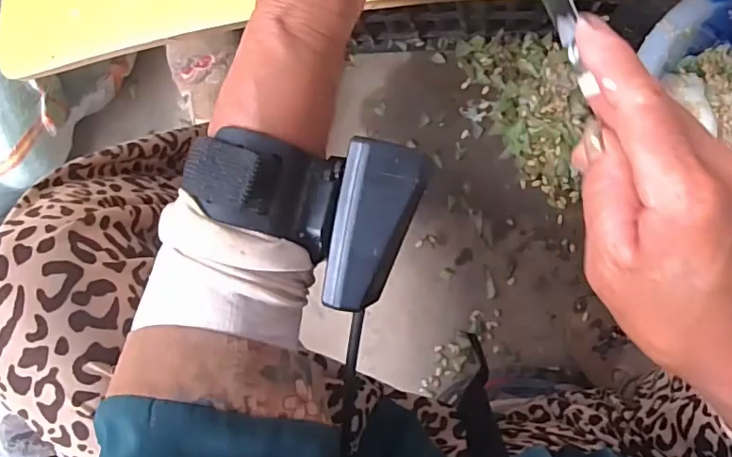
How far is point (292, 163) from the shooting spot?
223 millimetres

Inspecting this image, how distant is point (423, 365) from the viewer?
2.063ft

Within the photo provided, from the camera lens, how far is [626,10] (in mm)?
451

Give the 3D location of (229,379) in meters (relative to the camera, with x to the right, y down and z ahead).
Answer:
(-0.052, 0.055, 0.206)

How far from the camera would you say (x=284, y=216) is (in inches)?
8.80

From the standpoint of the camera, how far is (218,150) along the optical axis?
21.0 centimetres

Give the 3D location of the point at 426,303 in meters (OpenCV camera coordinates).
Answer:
(0.065, 0.082, 0.623)

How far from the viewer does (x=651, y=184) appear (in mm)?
169

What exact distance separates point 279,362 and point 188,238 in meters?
0.060

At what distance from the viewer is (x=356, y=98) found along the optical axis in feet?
2.058

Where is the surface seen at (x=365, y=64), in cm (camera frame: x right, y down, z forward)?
(-0.5, -18.0, 62.7)

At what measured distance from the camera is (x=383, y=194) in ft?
0.739

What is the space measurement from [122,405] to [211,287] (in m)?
0.057

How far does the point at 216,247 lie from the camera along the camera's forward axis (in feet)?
0.685
